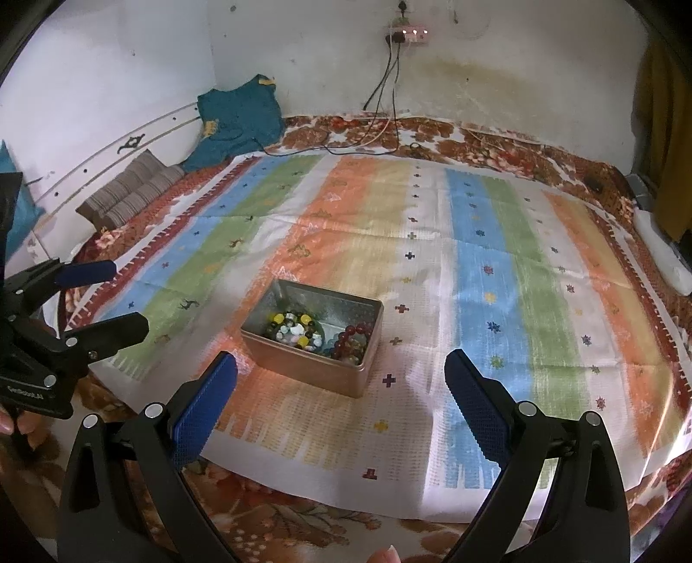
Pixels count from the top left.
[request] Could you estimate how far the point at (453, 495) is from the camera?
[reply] Roughly 17.2 centimetres
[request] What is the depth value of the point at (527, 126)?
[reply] Roughly 77.5 centimetres
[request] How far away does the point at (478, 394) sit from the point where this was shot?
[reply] Roughly 8.0 centimetres
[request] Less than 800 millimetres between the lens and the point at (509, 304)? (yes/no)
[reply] Yes
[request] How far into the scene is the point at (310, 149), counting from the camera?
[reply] Roughly 84.5 centimetres
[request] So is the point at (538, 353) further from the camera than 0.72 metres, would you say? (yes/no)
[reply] No
